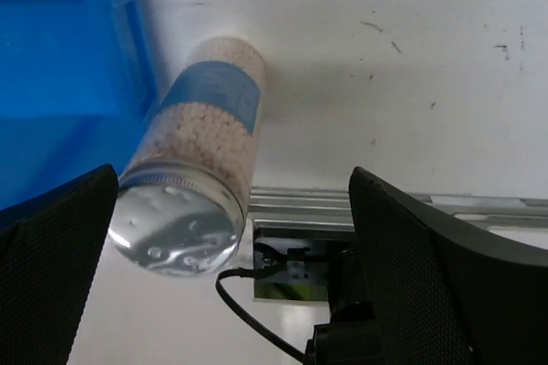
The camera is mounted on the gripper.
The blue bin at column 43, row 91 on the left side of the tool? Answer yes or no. yes
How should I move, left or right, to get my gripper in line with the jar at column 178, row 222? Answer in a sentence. The side of the gripper that the jar at column 178, row 222 is on is the left.
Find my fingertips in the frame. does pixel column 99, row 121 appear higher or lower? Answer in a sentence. Pixel column 99, row 121 is higher in the frame.
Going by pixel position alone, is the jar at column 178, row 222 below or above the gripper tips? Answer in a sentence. The jar at column 178, row 222 appears below the gripper tips in the photo.
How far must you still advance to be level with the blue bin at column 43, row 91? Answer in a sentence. Looking down the gripper's axis, the fingertips are behind the blue bin at column 43, row 91 by 5.2 in.
